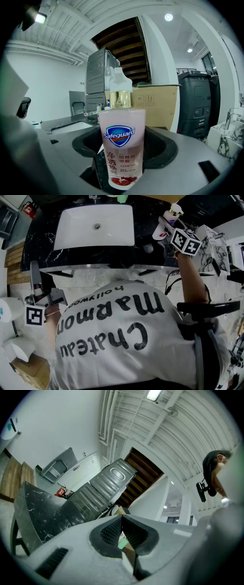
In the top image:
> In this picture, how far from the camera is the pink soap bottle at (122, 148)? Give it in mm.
60 mm
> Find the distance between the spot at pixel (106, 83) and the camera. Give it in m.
0.827 m
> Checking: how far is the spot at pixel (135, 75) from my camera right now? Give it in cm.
218.0 cm
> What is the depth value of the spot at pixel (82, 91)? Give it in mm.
2205 mm
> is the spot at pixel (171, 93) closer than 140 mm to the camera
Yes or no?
No
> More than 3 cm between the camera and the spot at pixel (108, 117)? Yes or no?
Yes
